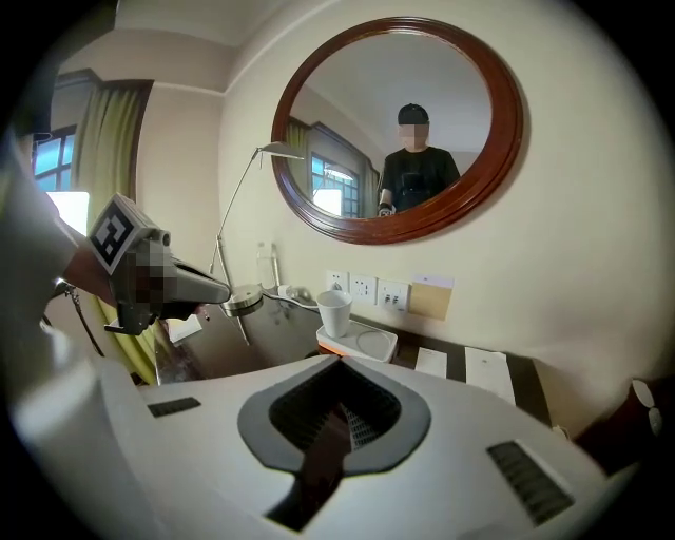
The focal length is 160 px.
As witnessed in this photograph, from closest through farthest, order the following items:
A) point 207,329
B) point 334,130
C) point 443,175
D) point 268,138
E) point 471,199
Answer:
point 471,199 < point 443,175 < point 334,130 < point 207,329 < point 268,138

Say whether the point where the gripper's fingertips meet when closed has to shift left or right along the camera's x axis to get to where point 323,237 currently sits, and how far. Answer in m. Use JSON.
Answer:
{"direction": "left", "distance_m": 0.047}

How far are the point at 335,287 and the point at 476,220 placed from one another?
16.94 inches

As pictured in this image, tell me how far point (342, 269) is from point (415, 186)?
1.038ft

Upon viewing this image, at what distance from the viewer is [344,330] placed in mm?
362

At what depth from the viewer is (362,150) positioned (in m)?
0.36

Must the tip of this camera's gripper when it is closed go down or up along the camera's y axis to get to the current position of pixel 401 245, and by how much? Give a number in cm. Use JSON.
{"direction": "up", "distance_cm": 12.3}

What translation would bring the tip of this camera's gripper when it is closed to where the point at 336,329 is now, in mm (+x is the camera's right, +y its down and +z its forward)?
(1, 78, 245)

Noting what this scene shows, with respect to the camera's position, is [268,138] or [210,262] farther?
[210,262]

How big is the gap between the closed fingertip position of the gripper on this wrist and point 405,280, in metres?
0.35

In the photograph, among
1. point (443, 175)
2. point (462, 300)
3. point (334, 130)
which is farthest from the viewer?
point (334, 130)

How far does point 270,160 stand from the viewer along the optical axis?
1.917 ft

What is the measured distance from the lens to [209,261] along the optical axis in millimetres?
974

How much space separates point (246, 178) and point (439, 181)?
895 millimetres

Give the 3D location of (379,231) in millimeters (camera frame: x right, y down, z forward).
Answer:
(100, -103, 386)

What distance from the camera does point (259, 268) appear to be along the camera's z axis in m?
0.69

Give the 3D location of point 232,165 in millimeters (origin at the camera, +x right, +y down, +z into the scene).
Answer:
(-665, -669, 768)

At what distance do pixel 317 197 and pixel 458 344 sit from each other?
600 mm

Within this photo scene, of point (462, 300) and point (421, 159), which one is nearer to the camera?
point (421, 159)

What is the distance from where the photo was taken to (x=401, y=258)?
39.7 centimetres

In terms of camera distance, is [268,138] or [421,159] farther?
[268,138]

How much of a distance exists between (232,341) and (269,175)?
0.67 meters

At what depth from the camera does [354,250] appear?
18.44 inches

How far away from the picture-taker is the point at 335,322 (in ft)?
1.11

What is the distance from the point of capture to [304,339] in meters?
0.42

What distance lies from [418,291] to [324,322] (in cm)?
25.2

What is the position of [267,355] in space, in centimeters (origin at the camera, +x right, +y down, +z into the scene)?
(-18.2, 21.1, 35.4)
